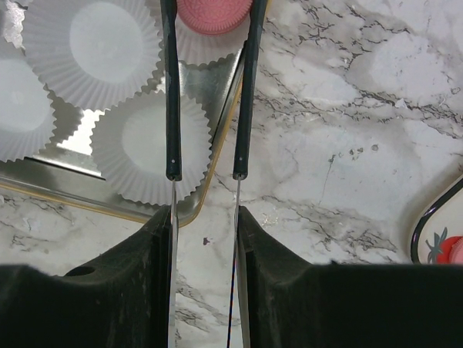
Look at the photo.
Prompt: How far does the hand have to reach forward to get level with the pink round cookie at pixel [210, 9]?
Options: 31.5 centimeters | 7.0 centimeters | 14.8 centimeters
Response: 7.0 centimeters

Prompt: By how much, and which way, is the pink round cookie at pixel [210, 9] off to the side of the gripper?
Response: Right by 0.2 centimeters.

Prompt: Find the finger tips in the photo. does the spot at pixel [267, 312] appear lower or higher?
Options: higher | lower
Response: lower

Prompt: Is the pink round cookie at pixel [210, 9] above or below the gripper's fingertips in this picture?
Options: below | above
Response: above

